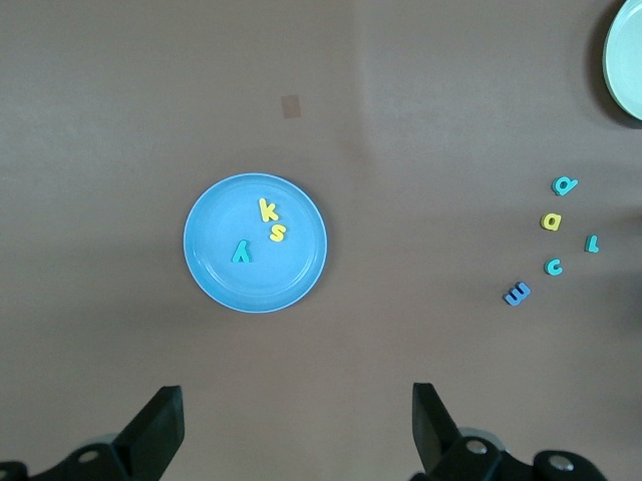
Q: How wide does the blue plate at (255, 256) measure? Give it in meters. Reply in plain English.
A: Roughly 0.197 m.
